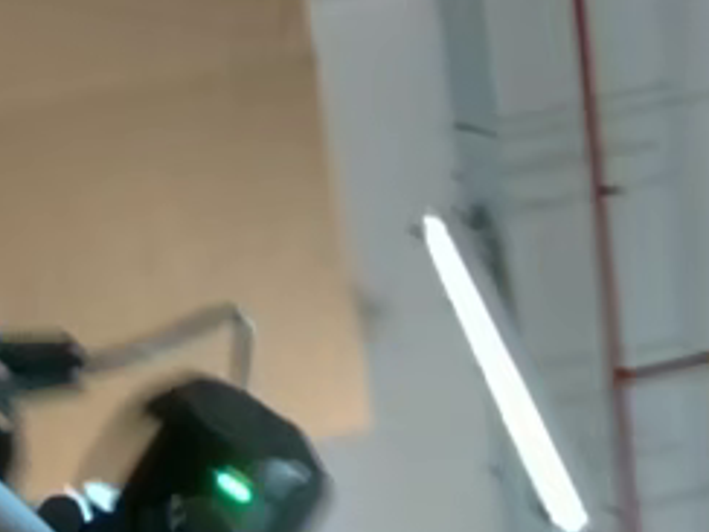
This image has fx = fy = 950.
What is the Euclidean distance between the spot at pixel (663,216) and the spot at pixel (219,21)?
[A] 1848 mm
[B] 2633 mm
B
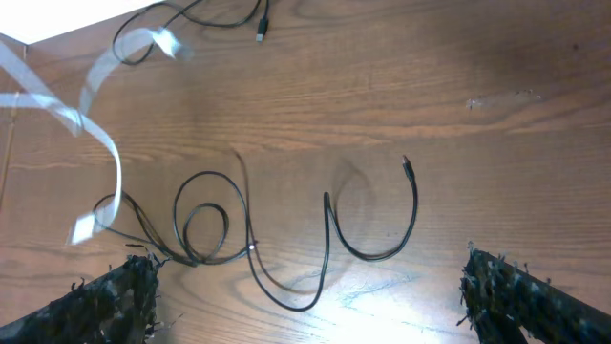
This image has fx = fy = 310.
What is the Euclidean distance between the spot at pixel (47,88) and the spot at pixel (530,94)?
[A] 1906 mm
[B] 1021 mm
B
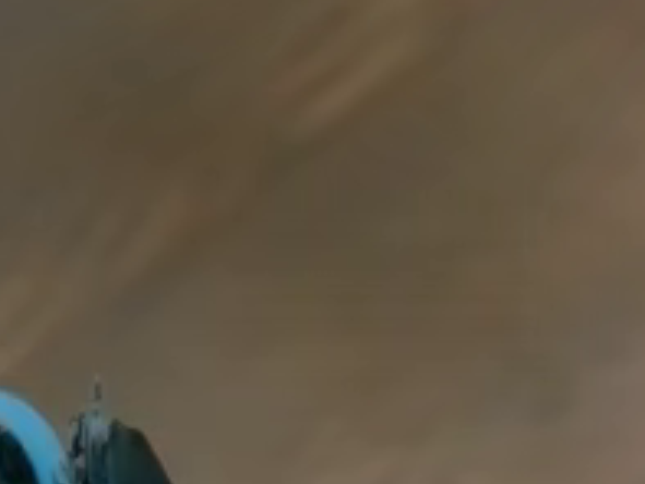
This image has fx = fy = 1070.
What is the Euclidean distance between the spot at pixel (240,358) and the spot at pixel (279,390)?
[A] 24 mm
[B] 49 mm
A
